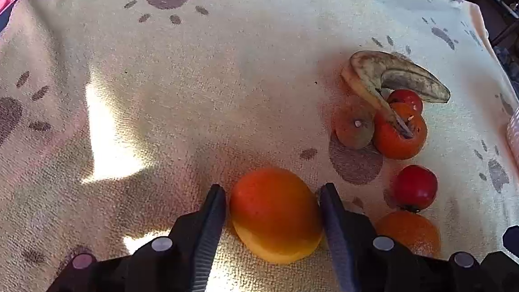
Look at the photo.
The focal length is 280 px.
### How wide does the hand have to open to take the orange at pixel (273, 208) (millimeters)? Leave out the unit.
37

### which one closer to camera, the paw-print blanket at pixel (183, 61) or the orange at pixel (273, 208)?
orange

